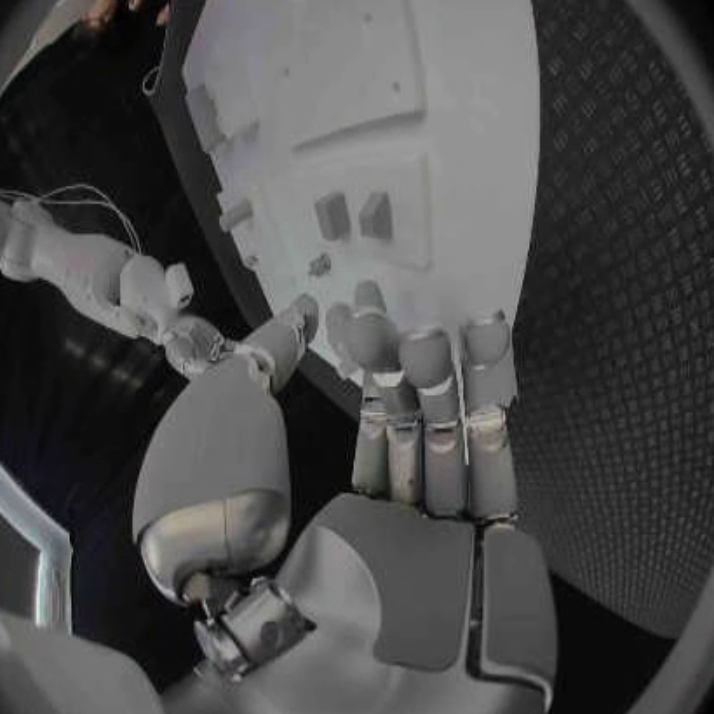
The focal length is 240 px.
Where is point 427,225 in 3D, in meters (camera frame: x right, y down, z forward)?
(0.038, -0.056, 0.116)

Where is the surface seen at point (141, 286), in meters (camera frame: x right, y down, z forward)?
(-0.307, -0.083, 0.247)

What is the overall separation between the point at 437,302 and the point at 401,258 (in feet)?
0.106

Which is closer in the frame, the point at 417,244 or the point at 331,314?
the point at 417,244

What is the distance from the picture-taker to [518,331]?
11.7 cm

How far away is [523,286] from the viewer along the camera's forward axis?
0.103 metres

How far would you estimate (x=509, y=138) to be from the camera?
0.069 meters

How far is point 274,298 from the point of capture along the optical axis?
367 millimetres

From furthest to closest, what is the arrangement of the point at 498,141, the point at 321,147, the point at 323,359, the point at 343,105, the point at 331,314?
the point at 323,359, the point at 331,314, the point at 321,147, the point at 343,105, the point at 498,141

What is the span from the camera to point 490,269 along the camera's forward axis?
0.354 ft

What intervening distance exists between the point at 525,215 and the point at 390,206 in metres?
0.069

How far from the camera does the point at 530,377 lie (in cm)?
12.5

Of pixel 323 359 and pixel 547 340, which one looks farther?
pixel 323 359

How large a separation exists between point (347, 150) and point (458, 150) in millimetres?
70

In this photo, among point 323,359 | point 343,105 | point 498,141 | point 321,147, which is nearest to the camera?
point 498,141

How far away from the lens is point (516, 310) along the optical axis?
10.9 cm

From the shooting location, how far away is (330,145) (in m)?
0.131

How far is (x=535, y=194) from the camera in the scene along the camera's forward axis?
0.247 ft

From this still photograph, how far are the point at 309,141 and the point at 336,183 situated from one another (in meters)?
0.039

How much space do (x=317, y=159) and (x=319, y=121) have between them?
30 millimetres

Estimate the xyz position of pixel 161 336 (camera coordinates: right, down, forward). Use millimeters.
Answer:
(-309, -27, 295)

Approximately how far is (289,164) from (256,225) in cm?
9.9

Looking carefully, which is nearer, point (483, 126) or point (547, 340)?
point (483, 126)
